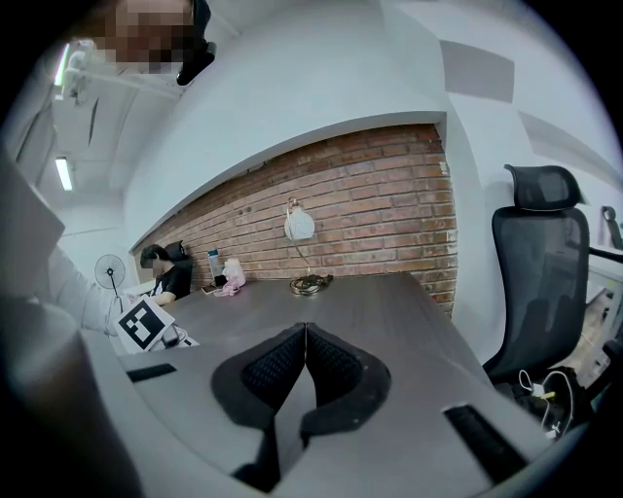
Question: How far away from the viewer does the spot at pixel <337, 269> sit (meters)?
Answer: It's about 0.706 m away.

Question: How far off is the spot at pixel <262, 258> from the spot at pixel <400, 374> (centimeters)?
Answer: That's roughly 81.1 cm.

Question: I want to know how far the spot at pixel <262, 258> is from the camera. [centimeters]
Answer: Estimated at 84.6 cm.

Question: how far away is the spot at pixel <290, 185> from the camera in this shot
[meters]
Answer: Its depth is about 0.713 m.

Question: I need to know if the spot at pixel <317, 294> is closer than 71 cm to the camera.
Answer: yes

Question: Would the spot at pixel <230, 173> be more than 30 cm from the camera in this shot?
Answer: yes

